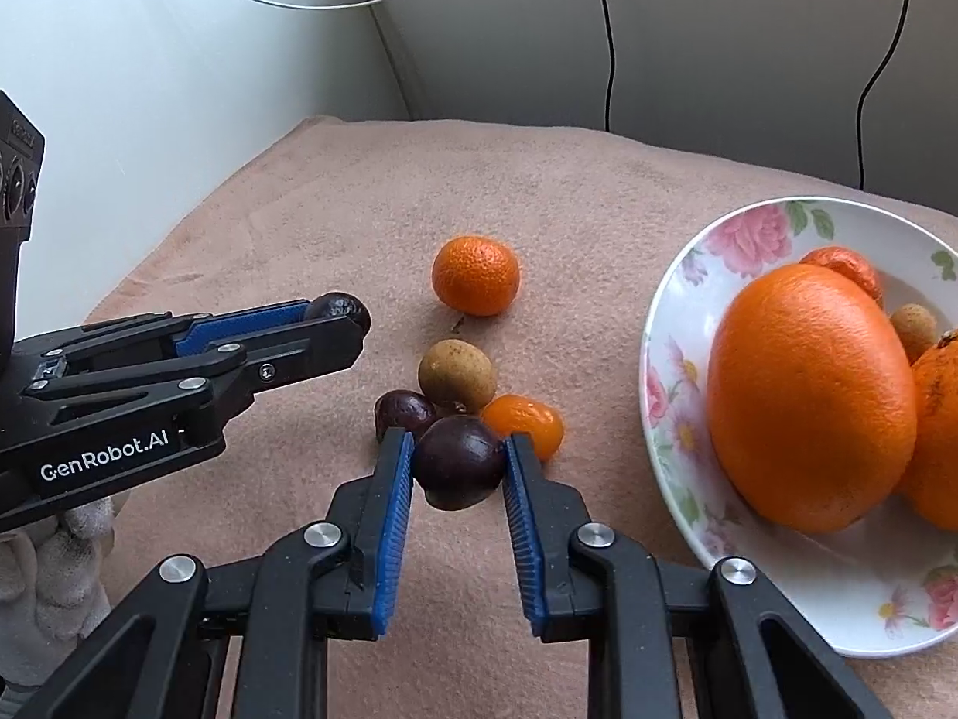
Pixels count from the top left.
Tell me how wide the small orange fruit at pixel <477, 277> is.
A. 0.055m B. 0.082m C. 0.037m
C
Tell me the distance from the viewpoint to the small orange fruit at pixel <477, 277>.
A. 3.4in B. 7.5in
B
